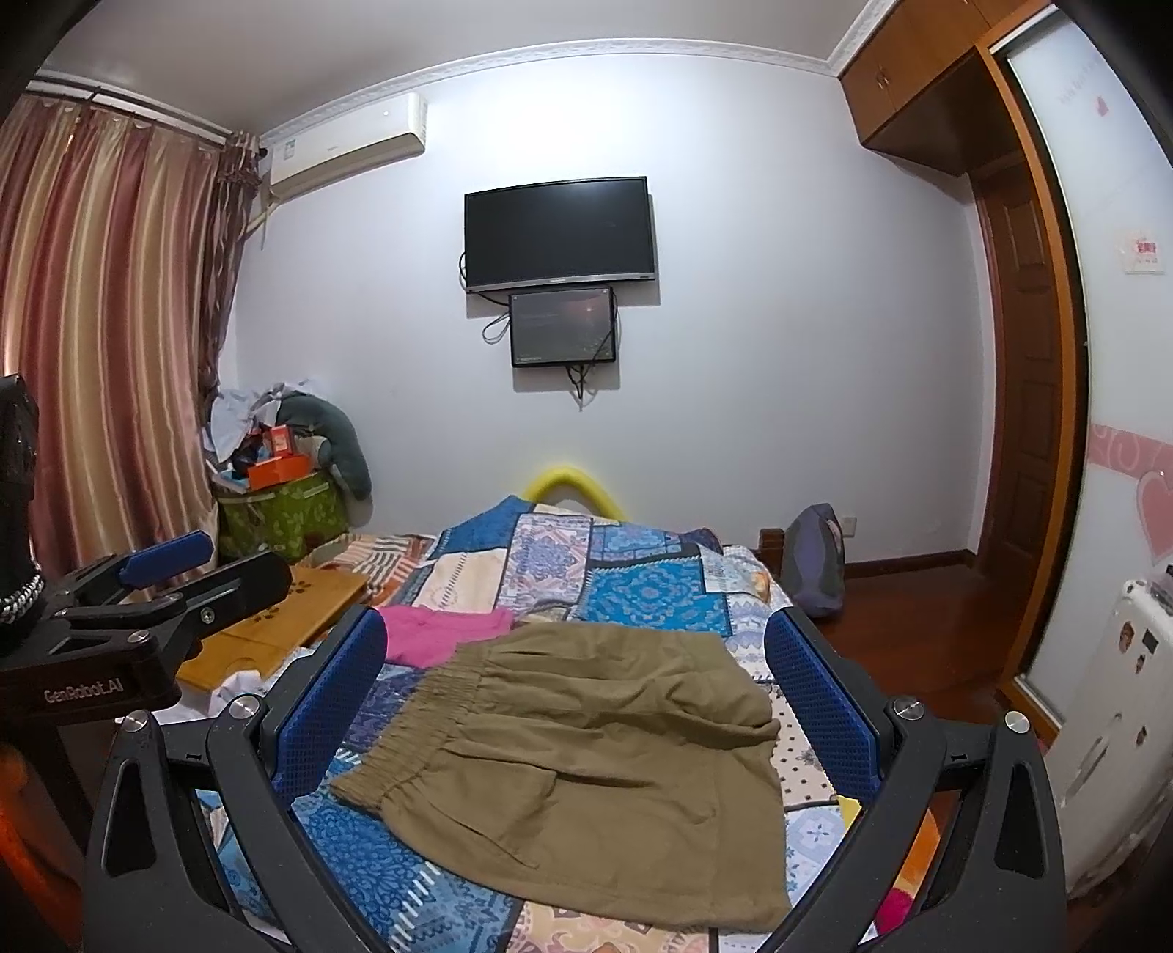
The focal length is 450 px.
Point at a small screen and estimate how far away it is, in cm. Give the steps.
Position in the image: (562, 326)
Edges: (510, 328), (613, 325)
Size in pixels = √((613 − 510)² + (328 − 325)²) = 103 px
Actual size ≈ 38.2 cm
Depth = focal length × actual size ÷ size in pixels = 450 × 38.2 ÷ 103 = 166.9 cm
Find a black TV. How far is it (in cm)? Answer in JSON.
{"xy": [556, 231], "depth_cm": 150.7}
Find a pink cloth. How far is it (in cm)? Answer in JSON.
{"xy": [439, 634], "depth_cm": 71.2}
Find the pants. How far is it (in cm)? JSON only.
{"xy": [578, 763], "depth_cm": 34.5}
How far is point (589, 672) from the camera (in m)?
0.505
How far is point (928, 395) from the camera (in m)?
1.557
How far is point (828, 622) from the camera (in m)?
1.466
